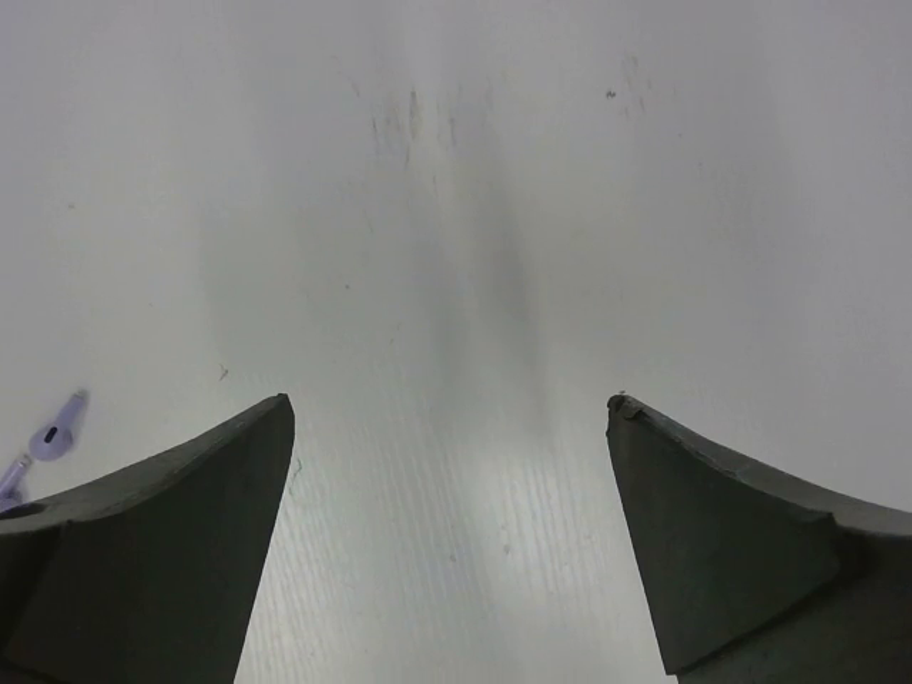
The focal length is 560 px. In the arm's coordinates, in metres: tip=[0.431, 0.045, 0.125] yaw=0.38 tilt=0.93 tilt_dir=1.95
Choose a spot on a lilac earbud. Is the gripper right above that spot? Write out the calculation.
Lilac earbud: pixel (52, 441)
Where the gripper would land: (450, 389)
Gap right in the image ~ -0.184 m
Gap up in the image ~ -0.024 m
Image right, in the arm's axes = (cos(yaw), sin(yaw)) = (cos(0.38), sin(0.38)) = (0.929, 0.371)
Image up, in the arm's axes = (-sin(yaw), cos(yaw)) = (-0.371, 0.929)
Move = gap right * image right + gap up * image up = -0.184 * (0.929, 0.371) + (-0.024) * (-0.371, 0.929) = (-0.162, -0.091) m
Target = tip + move = (0.431, 0.045) + (-0.162, -0.091) = (0.269, -0.046) m
Length of the move = sqrt((-0.162)**2 + (-0.091)**2) = 0.186 m
Lined up (within 0.02 m)? 0.186 >= 0.02, so no
